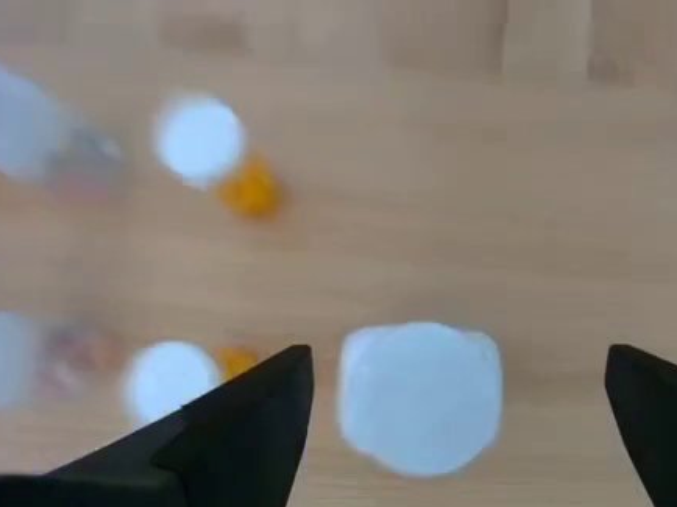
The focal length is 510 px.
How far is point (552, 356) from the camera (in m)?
0.210
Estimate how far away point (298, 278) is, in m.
0.211
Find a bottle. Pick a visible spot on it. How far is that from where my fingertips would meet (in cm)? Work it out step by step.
Where the fingertips would meet: at (457, 372), depth ≈ 11.0 cm
Bottle: at (200, 133), depth ≈ 15.3 cm
Ahead = object depth − fingertip depth = 15.3 − 11.0 = 4.3 cm
Right of the fingertips ≈ -7.4 cm
Down from the fingertips ≈ -6.5 cm
Total distance = √(ahead² + right² + down²) = √(4.3² + (-7.4)² + (-6.5)²) = 10.7 cm
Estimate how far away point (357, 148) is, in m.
0.218
